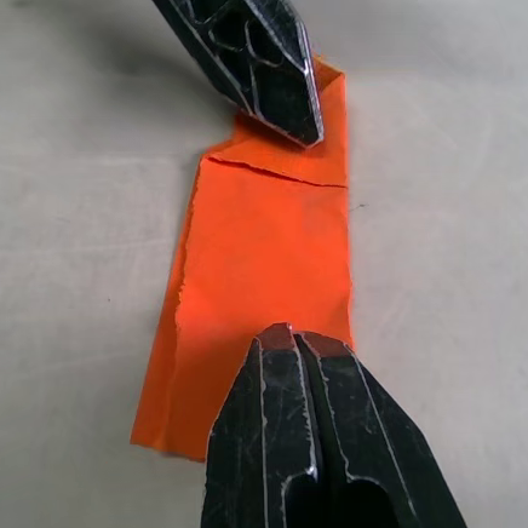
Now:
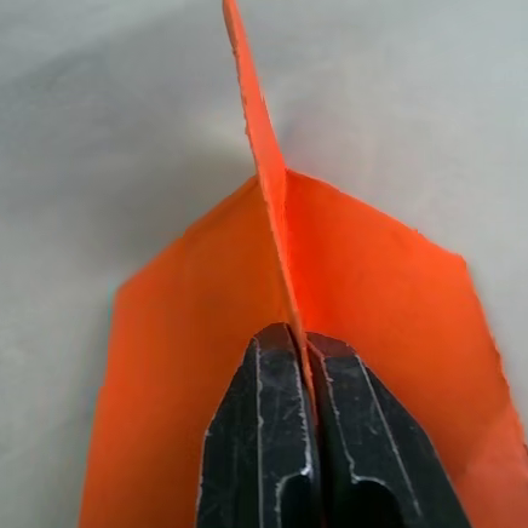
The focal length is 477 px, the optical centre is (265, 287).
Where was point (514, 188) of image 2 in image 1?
out of view
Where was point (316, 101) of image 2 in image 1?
[455, 67]
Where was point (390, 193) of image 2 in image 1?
[503, 158]
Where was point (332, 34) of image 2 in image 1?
[472, 23]
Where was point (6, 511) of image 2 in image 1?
[127, 281]
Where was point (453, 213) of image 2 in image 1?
out of view
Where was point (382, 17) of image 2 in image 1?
[513, 29]
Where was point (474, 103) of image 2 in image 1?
out of view
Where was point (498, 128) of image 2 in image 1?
out of view
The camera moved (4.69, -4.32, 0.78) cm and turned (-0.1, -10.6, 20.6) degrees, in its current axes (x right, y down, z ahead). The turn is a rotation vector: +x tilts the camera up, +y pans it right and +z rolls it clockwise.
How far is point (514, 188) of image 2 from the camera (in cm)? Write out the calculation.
In image 1: out of view, so can't triangulate
Depth ≈ 11.9 cm
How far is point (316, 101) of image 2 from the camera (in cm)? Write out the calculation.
In image 1: (455, 67)
Lens distortion: small
Without the rotation = (455, 67) rotated by (0.1, 10.6, -20.6) degrees = (463, -25)
Disparity in x = 463 − 316 = 147 px
Pixels from centre = 463 − 265 = 198 px
Depth = (focal length × move right − pixels from centre × move ahead) ÷ disparity = (477 × 4.69 − 198 × 0.78) ÷ 147 = (2237.13 − 154.44) ÷ 147 = 2082.69 ÷ 147 = 14.2 cm
